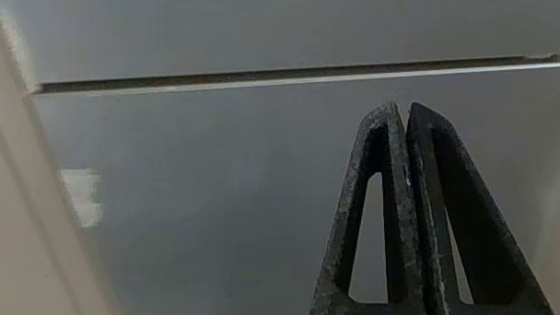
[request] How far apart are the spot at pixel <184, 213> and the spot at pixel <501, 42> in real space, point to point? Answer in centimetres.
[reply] 39.7 centimetres
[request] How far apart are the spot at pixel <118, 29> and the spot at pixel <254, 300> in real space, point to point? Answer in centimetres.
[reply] 40.7 centimetres
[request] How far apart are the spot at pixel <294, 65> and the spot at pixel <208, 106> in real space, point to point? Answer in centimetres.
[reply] 9.7 centimetres
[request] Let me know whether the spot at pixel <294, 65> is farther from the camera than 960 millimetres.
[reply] no
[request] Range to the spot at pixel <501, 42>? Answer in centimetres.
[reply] 57.0 centimetres
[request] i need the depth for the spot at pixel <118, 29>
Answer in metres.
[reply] 0.567 metres
